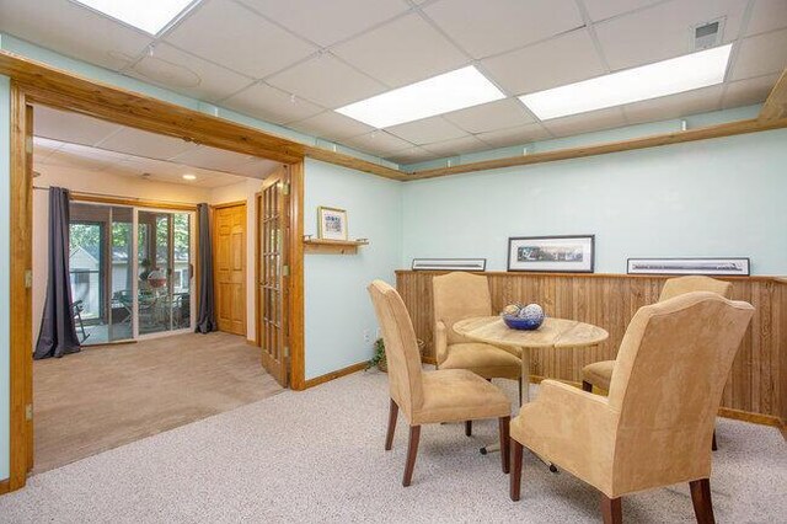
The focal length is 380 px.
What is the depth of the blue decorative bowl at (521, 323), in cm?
237.9
